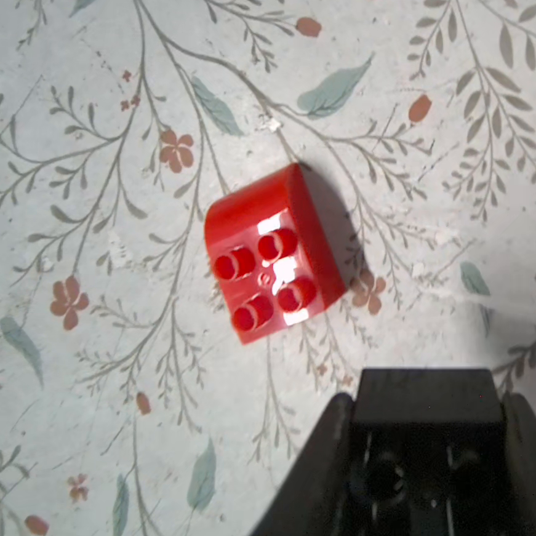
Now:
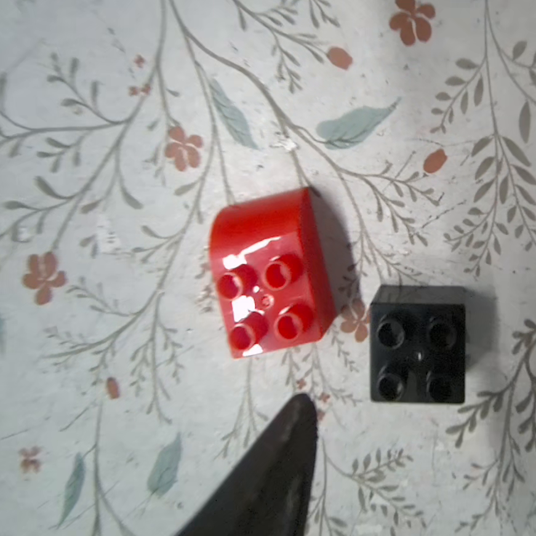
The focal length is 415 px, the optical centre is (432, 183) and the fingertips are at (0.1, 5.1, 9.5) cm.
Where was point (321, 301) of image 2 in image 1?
[325, 275]
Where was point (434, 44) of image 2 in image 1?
out of view
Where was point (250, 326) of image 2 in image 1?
[252, 307]
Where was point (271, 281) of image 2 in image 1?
[265, 256]
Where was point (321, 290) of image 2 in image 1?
[324, 264]
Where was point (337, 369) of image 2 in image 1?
[356, 348]
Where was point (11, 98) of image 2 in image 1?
[22, 137]
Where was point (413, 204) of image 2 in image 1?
[405, 157]
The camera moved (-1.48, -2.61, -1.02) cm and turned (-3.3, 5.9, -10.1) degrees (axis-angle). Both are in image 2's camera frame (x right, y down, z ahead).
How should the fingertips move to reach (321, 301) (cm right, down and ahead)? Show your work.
Match in image 1: (325, 275)
Lens distortion: small
Without the rotation = (325, 275) rotated by (3.3, -5.9, 10.1) degrees = (267, 229)
Disparity in y = 229 - 301 = -72 px
Pixels from centre = 229 - 183 = 46 px
Depth = (focal length * move down - pixels from centre * move ahead) / disparity = (415 * (-2.61) - 46 * (-1.02)) / (-72) = (-1083.15 - (-46.92)) / (-72) = -1036.23 / (-72) = 14.4 cm
Right of the camera ~ -3.8 cm
Down from the camera ~ 3.8 cm
From the fingertips = (right, down, depth) - fingertips = (-3.8, 3.8, 14.4) - (0.1, 5.1, 9.5) = (-3.9, -1.3, 4.9) cm
Would the fingertips close on that exact spot? no
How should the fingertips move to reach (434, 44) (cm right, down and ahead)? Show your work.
Match in image 1: out of view, so can't triangulate
Estimated depth ~ 14.8 cm
Right of the camera ~ 0.1 cm
Down from the camera ~ -4.6 cm
From the fingertips = (right, down, depth) - fingertips = (0.1, -4.6, 14.8) - (0.1, 5.1, 9.5) = (0.0, -9.7, 5.3) cm
Would the fingertips close on that exact spot? no
